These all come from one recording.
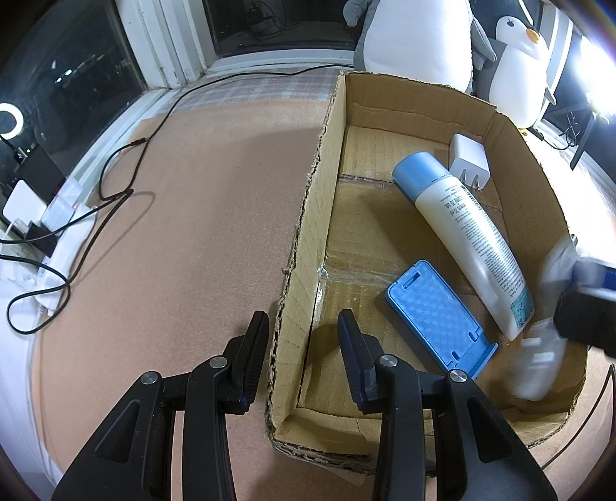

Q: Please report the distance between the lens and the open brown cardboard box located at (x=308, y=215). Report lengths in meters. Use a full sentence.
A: The camera sees the open brown cardboard box located at (x=308, y=215) at a depth of 0.098 meters.
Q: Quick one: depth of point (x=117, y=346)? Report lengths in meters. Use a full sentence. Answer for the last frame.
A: Point (x=117, y=346) has a depth from the camera of 0.131 meters.
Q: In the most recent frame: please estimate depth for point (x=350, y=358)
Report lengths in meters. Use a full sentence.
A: The distance from the camera to point (x=350, y=358) is 0.085 meters.
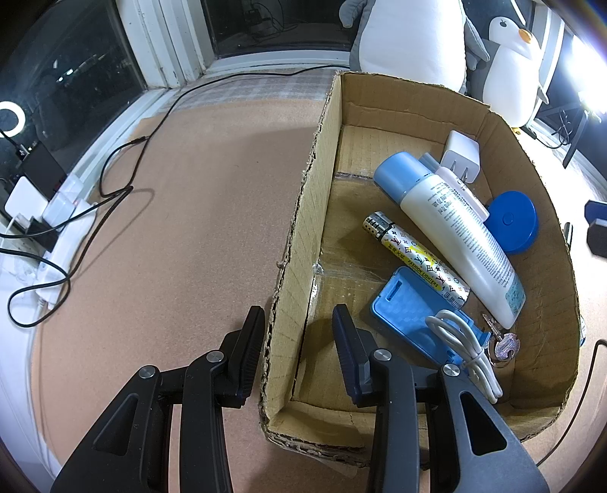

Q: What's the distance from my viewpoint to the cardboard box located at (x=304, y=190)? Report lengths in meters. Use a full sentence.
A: From where the picture was taken, the cardboard box located at (x=304, y=190) is about 0.097 meters away.
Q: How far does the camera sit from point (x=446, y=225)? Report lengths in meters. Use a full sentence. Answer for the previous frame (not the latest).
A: The scene depth at point (x=446, y=225) is 0.123 meters.
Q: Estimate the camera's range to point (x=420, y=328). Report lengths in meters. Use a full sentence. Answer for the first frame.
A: The distance from the camera to point (x=420, y=328) is 0.115 meters.
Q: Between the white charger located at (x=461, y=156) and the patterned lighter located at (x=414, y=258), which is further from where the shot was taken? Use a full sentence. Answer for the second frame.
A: Out of the patterned lighter located at (x=414, y=258) and the white charger located at (x=461, y=156), the one further from the camera is the white charger.
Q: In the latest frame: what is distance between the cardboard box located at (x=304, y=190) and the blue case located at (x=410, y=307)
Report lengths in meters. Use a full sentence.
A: The 3D distance between the cardboard box located at (x=304, y=190) and the blue case located at (x=410, y=307) comes to 0.086 meters.
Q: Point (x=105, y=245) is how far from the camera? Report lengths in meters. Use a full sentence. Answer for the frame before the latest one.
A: Seen from the camera, point (x=105, y=245) lies at a depth of 0.173 meters.
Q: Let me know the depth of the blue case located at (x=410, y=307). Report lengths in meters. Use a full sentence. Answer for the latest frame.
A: The blue case located at (x=410, y=307) is at a depth of 0.118 meters.
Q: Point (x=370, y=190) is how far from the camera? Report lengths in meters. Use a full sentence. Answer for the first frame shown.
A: The z-distance from the camera to point (x=370, y=190) is 0.169 meters.
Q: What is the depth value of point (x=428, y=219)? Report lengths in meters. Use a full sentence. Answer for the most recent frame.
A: From the lens, point (x=428, y=219) is about 0.127 meters away.
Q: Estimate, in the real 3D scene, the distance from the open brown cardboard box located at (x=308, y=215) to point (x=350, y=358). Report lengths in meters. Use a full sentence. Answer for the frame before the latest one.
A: The Euclidean distance from the open brown cardboard box located at (x=308, y=215) to point (x=350, y=358) measures 0.060 meters.
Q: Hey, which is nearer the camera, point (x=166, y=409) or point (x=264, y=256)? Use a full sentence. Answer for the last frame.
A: The nearer to the camera, of point (x=166, y=409) and point (x=264, y=256), is point (x=166, y=409).
